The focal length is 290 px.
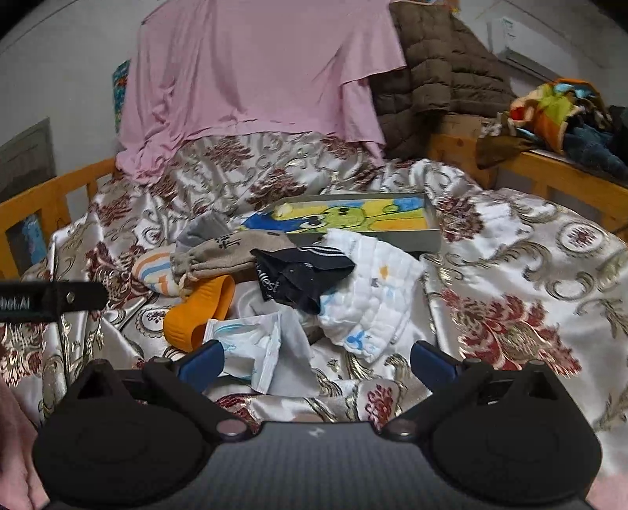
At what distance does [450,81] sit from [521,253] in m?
0.655

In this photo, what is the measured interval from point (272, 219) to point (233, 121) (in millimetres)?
577

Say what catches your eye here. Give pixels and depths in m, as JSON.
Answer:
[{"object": "crinkly white packet", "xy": [263, 349], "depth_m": 0.231}]

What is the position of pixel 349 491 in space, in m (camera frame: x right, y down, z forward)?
(0.005, 0.037, 0.038)

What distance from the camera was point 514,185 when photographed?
0.529 meters

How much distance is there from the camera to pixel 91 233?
1.309 feet

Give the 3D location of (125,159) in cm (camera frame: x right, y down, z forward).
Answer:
(-67.6, -39.6, 80.4)

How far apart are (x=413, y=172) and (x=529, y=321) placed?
22.35 inches

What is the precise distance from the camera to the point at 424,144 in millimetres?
864

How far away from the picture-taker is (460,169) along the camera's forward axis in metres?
0.711

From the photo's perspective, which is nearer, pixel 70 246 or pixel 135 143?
pixel 70 246

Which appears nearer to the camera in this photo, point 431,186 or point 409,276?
point 409,276

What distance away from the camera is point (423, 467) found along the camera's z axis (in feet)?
0.139

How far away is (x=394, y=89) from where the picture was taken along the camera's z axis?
0.849 metres

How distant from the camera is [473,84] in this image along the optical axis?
0.746 meters

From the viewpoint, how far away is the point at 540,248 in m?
0.332

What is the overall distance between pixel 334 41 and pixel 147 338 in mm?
1332

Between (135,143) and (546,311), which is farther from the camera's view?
(135,143)
